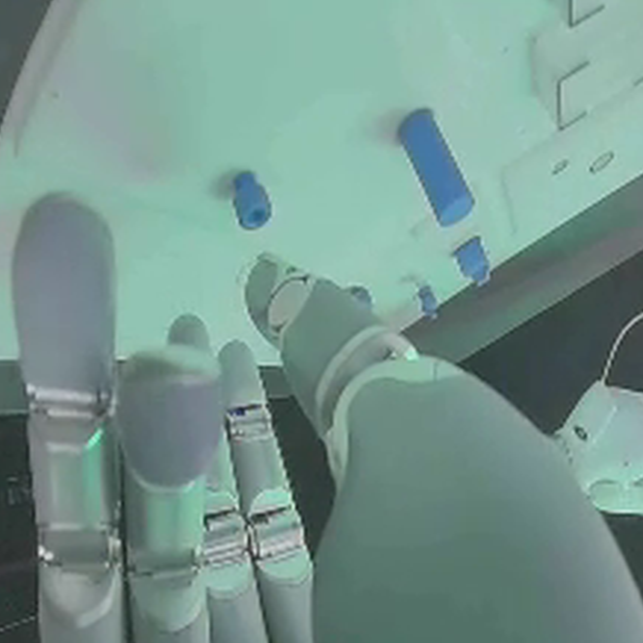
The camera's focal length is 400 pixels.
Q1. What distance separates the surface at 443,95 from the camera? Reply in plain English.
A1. The range from the camera to the surface at 443,95 is 170 millimeters.

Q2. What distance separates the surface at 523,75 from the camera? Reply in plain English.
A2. The range from the camera to the surface at 523,75 is 172 millimeters.

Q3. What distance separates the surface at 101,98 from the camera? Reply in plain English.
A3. The range from the camera to the surface at 101,98 is 108 millimeters.

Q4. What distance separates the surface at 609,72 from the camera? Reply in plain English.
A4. The range from the camera to the surface at 609,72 is 153 millimeters.

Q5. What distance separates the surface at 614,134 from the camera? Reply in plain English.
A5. The range from the camera to the surface at 614,134 is 238 millimeters.

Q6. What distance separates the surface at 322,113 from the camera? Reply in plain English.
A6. The range from the camera to the surface at 322,113 is 156 millimeters.

